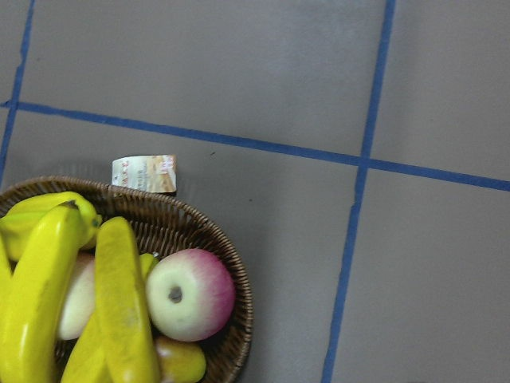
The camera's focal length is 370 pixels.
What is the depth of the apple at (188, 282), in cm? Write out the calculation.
Actual size ≈ 7.7 cm
Edges: (182, 251), (199, 339)
Apparent size = √((199 − 182)² + (339 − 251)²) = 90 px
Depth = focal length × actual size / apparent size = 370 × 7.7 / 90 = 31.7 cm
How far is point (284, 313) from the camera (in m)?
0.382
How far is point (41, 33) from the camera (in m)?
0.423
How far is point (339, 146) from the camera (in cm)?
38.3
